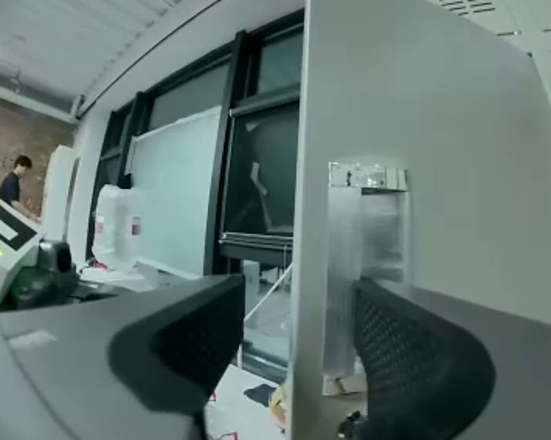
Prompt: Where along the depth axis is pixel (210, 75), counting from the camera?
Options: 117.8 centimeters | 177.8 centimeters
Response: 177.8 centimeters

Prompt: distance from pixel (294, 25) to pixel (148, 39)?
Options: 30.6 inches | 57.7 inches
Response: 57.7 inches

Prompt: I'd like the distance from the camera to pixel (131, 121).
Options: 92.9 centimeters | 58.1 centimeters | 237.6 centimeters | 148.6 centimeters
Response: 237.6 centimeters

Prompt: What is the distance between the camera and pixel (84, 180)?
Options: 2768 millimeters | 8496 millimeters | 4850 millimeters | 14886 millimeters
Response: 2768 millimeters

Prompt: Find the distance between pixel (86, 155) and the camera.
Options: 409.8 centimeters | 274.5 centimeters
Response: 274.5 centimeters

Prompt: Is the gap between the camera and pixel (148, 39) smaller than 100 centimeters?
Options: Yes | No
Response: No

